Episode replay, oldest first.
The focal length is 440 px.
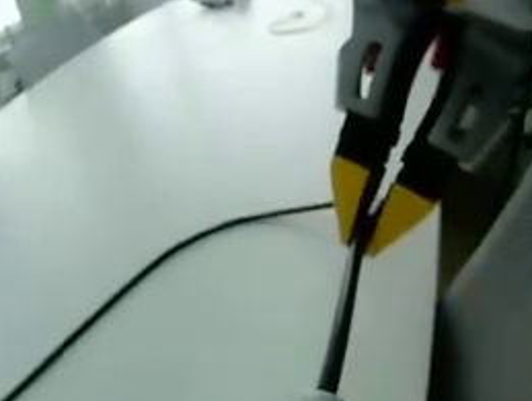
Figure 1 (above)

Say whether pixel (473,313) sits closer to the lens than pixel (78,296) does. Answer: Yes.
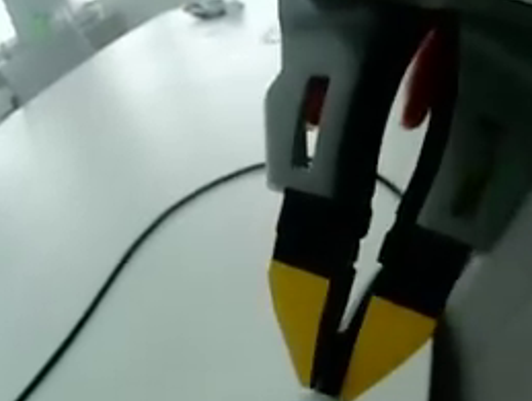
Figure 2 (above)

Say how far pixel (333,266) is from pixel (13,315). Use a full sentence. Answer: Pixel (13,315) lies at a distance from pixel (333,266) of about 41.2 cm.
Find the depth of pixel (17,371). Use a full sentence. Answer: Pixel (17,371) is at a depth of 33.2 cm.
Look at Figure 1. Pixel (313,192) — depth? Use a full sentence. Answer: The camera sees pixel (313,192) at a depth of 42.2 cm.
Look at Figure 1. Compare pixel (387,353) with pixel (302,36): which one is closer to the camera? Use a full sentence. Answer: Depth-wise, of pixel (387,353) and pixel (302,36), the nearer is pixel (387,353).
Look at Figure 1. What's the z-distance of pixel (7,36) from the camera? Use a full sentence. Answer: The camera sees pixel (7,36) at a depth of 270.0 cm.
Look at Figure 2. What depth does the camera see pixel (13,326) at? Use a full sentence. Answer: From the lens, pixel (13,326) is about 38.4 cm away.
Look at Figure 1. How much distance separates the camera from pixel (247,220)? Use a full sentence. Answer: Pixel (247,220) sits 40.9 cm from the camera.
